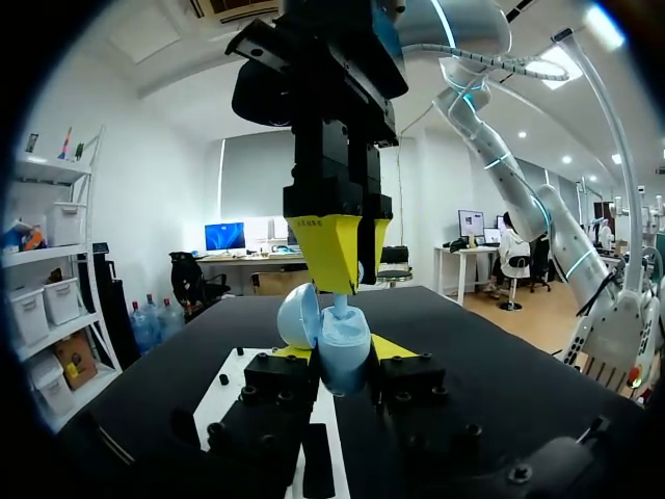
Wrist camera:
| the pale blue earbud case at (x=342, y=361) to the point at (x=186, y=224) straight line (meters) | 3.1 |
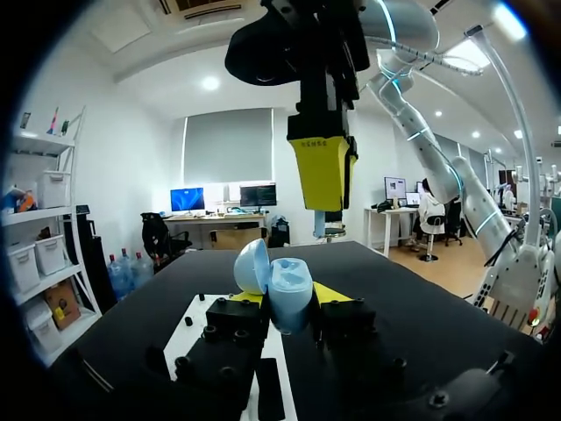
| the point at (x=177, y=189) to the point at (x=281, y=209) straight line (meters) | 1.8 |
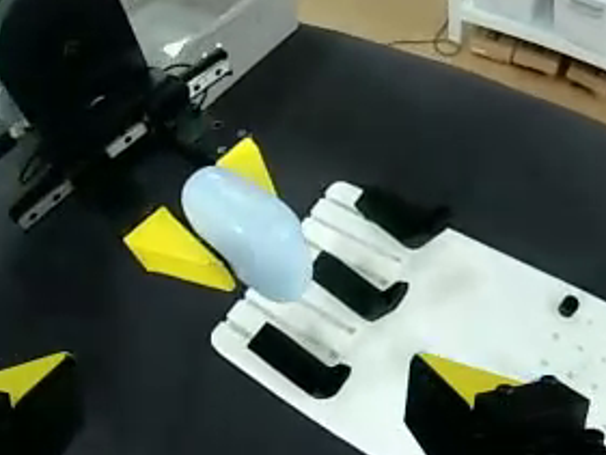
| the point at (x=488, y=52) to the point at (x=533, y=236) straight line (meters) | 1.5 |
